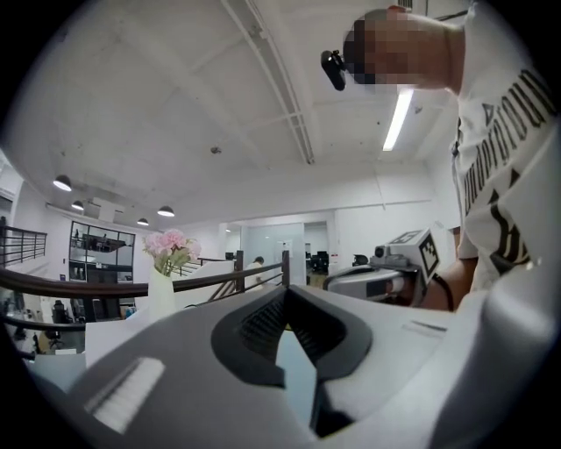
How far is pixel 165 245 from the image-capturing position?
243 mm

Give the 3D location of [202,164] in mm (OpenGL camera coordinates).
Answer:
(-2233, 1610, -3190)

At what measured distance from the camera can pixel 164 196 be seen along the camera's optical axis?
13.863ft

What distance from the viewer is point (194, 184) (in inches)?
157.27

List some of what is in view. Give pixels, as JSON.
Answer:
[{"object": "vase", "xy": [162, 294]}]

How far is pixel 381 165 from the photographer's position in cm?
255.8

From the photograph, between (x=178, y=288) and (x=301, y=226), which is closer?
(x=178, y=288)

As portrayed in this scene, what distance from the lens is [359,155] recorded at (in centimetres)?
277.2

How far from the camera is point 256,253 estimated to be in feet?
17.648

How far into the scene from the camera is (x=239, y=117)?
2.047m

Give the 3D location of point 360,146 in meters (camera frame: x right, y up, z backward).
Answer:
(1.768, 1.729, -2.503)

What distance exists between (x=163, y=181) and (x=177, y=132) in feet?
7.768

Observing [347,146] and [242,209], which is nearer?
[347,146]

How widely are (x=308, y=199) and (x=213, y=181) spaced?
3252 millimetres

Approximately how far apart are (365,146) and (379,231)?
1950mm

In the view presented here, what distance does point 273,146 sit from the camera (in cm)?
286.9

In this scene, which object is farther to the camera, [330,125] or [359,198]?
[359,198]

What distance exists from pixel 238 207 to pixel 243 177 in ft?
3.029
